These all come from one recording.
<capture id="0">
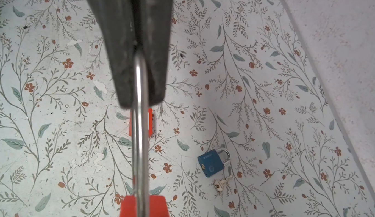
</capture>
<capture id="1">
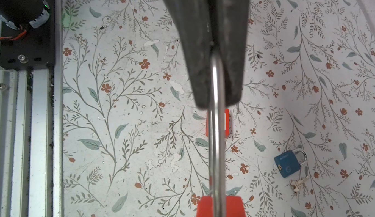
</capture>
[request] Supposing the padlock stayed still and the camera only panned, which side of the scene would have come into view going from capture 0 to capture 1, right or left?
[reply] Left.
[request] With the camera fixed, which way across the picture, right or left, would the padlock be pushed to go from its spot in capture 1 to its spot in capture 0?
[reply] Left.
